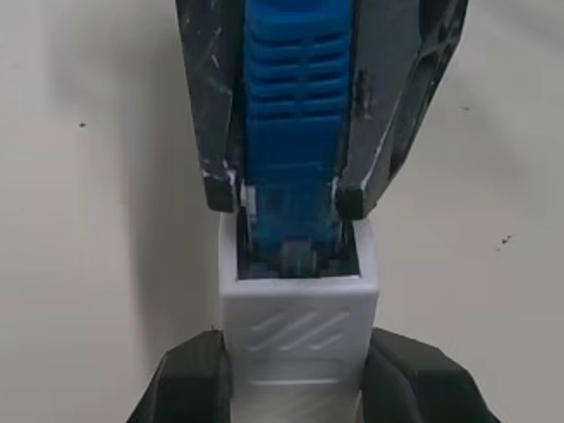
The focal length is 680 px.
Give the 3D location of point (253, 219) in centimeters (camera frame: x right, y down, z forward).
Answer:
(-0.4, 0.1, 8.5)

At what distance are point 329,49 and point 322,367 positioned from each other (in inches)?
1.67

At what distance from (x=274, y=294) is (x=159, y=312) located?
1.89 inches

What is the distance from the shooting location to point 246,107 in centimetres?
8.0

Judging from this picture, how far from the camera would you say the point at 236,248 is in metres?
0.089

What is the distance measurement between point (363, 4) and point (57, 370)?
7.9cm

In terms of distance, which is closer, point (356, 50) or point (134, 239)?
point (356, 50)

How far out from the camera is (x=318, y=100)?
0.078 meters

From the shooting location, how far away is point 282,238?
8.6 centimetres

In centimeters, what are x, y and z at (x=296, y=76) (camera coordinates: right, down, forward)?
(0.1, -1.5, 7.6)

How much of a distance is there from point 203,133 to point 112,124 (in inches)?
3.62

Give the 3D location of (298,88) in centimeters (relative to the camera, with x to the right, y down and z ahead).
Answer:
(0.2, -1.3, 7.7)

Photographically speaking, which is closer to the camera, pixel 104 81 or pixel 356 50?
pixel 356 50

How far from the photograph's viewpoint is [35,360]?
118 mm

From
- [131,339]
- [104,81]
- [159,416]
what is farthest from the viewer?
[104,81]

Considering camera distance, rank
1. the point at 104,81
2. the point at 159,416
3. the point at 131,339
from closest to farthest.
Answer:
the point at 159,416 → the point at 131,339 → the point at 104,81

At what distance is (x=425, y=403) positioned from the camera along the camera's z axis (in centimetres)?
7.2

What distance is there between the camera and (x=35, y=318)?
0.125 meters

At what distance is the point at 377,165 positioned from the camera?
8.0cm

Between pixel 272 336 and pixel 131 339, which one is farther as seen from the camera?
pixel 131 339

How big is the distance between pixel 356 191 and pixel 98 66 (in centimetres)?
12.7

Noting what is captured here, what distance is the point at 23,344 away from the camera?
4.75 inches

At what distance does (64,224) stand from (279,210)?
0.076 m
